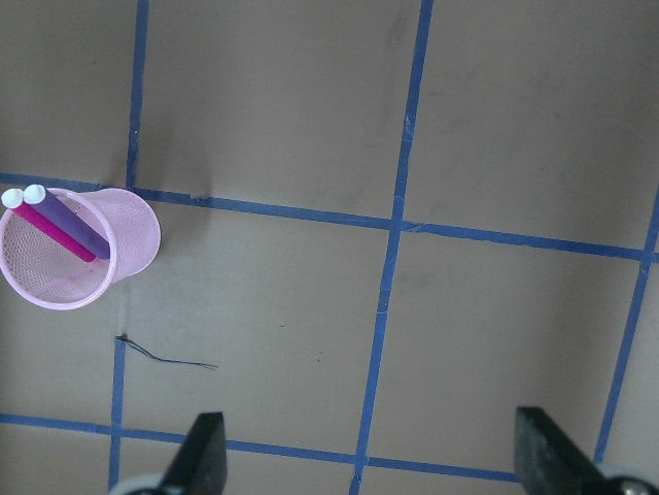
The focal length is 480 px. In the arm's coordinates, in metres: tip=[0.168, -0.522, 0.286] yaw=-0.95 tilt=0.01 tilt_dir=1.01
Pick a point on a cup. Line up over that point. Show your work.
Cup: pixel (132, 239)
Spot straight below the gripper: (346, 278)
Error right in the picture ≈ -0.174 m
Error up in the picture ≈ 0.045 m
Picture right, in the arm's axes = (cos(yaw), sin(yaw)) = (cos(-0.95), sin(-0.95)) = (0.582, -0.813)
Picture up, in the arm's axes = (-sin(yaw), cos(yaw)) = (0.813, 0.582)
Move = error right * picture right + error up * picture up = -0.174 * (0.582, -0.813) + 0.045 * (0.813, 0.582) = (-0.065, 0.168) m
Target = tip + move = (0.168, -0.522) + (-0.065, 0.168) = (0.103, -0.354) m
Length of the move = sqrt((-0.065)^2 + 0.168^2) = 0.180 m
Lined up already (within 0.02 m)? 0.180 >= 0.02, so no
